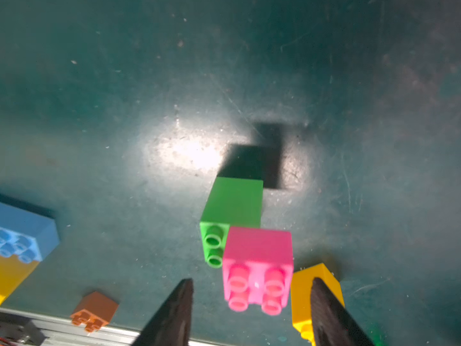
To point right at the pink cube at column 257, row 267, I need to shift 0.005 m right and 0.009 m up.
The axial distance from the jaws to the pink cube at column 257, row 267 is 0.005 m.
